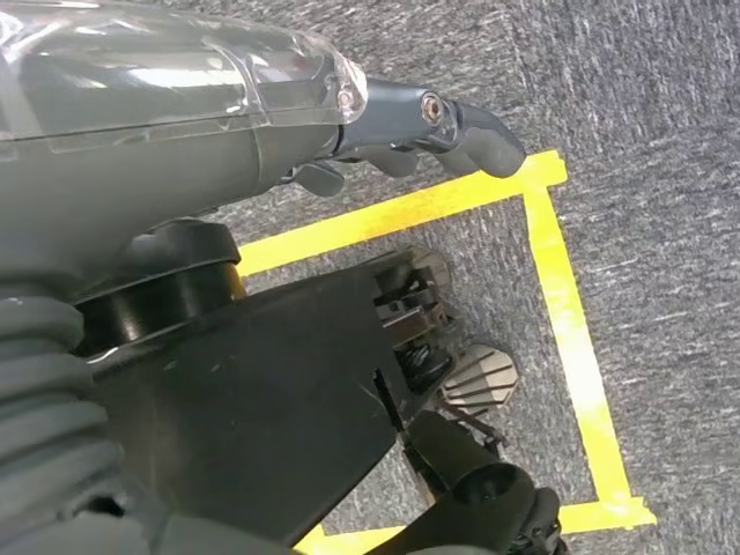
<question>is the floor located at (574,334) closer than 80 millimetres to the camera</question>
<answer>No</answer>
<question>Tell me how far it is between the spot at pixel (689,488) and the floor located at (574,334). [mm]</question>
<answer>Somewhere around 65 millimetres.</answer>
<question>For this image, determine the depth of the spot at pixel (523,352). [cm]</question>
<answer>Roughly 17.3 centimetres from the viewpoint.</answer>
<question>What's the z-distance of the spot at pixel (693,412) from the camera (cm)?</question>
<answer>15.5 centimetres from the camera.</answer>
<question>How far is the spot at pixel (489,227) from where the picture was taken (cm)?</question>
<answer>Its depth is about 17.3 centimetres.</answer>
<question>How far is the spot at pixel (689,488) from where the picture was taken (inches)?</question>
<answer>6.2 inches or so.</answer>
